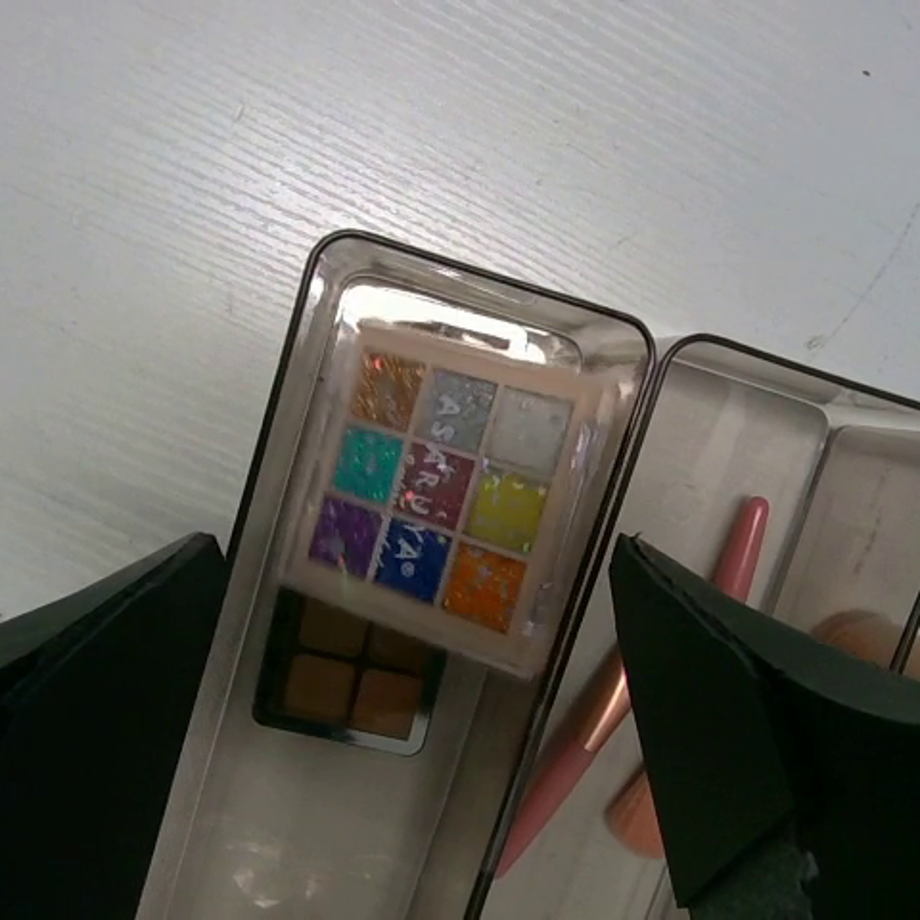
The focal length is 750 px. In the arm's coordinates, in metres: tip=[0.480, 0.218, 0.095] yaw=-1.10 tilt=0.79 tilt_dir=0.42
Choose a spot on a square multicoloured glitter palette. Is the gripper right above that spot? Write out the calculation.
Square multicoloured glitter palette: at (453, 459)
Going straight down, the gripper lands at: (414, 518)
Error right in the picture ≈ 0.010 m
Error up in the picture ≈ 0.016 m
Picture right, in the arm's axes = (cos(yaw), sin(yaw)) = (cos(-1.10), sin(-1.10)) = (0.454, -0.891)
Picture up, in the arm's axes = (-sin(yaw), cos(yaw)) = (0.891, 0.454)
Move = error right × picture right + error up × picture up = 0.010 × (0.454, -0.891) + 0.016 × (0.891, 0.454) = (0.019, -0.002) m
New position = tip + move = (0.480, 0.218) + (0.019, -0.002) = (0.499, 0.216) m
Distance to move = √(0.019² + (-0.002)²) = 0.019 m
Lined up (within 0.02 m)? 0.019 < 0.02, so yes
